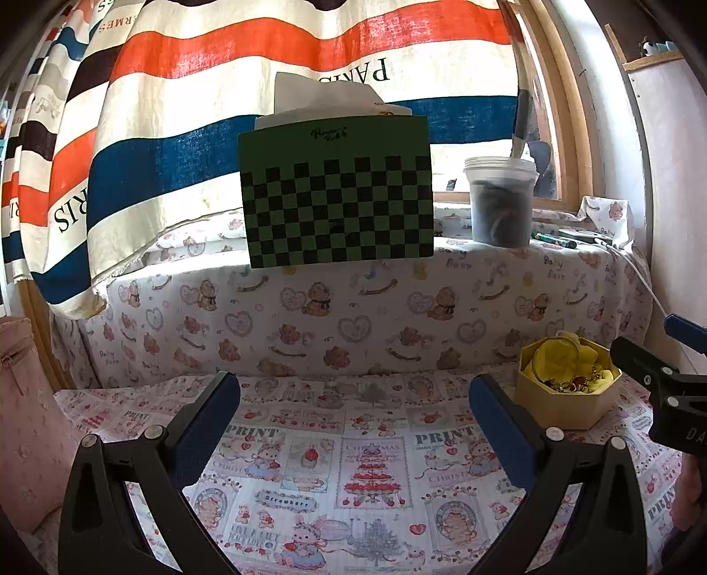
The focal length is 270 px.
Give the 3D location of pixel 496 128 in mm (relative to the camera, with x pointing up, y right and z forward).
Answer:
(208, 181, 258)

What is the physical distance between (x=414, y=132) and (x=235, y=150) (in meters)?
0.181

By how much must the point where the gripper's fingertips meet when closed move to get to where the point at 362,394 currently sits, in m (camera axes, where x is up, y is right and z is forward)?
(-0.070, 0.011, 0.145)

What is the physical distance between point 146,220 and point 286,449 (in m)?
0.246

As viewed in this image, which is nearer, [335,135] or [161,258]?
[335,135]

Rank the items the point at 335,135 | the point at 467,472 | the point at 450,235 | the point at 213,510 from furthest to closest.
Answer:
the point at 450,235 → the point at 335,135 → the point at 467,472 → the point at 213,510

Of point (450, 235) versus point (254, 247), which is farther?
point (450, 235)

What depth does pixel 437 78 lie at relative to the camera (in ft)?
0.777

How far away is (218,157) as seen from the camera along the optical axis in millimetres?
237

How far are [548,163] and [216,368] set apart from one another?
2.208 feet

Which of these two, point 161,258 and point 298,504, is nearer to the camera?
point 298,504

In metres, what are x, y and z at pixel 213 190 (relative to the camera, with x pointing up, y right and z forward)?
(0.114, -0.150, 0.251)

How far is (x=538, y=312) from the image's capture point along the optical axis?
27.9cm

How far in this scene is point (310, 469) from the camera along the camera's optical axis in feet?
0.595

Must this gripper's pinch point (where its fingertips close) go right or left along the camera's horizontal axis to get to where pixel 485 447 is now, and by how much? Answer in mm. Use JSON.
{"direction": "right", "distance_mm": 112}

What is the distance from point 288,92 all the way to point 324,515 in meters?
0.385

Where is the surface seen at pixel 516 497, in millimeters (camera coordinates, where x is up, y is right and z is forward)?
(-144, 117, 126)

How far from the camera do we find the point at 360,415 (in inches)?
9.59

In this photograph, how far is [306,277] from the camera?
0.895ft

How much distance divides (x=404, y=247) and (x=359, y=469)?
0.632 ft

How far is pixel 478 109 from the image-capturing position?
24.7 centimetres

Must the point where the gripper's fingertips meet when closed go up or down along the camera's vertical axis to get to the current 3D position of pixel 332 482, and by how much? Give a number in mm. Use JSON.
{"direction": "down", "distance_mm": 106}

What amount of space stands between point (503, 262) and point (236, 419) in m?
0.325

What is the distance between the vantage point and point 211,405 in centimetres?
8.0

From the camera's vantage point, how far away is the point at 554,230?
0.342 m

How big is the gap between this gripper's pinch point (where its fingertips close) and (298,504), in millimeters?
120

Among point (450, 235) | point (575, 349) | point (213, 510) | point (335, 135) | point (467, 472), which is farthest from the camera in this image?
point (450, 235)
